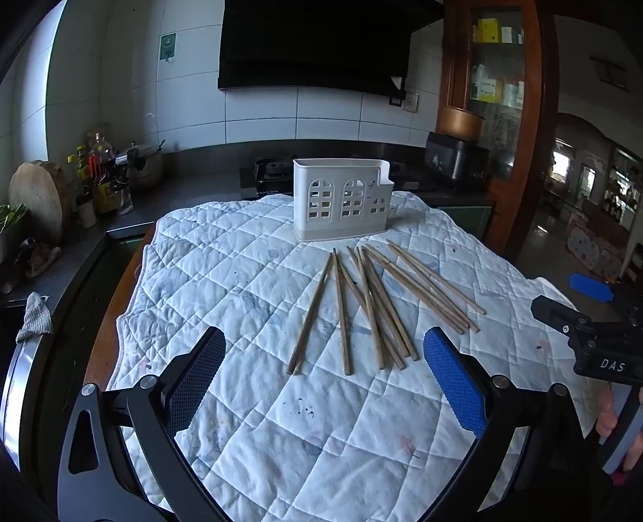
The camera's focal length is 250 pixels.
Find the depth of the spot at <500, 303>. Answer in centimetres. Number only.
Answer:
33.2
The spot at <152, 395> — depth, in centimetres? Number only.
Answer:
5.7
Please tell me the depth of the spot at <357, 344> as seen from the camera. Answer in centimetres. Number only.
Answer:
27.1
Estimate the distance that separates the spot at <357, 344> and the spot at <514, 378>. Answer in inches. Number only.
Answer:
8.5
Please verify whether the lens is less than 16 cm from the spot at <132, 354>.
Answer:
no
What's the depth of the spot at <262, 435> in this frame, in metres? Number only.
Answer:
0.176
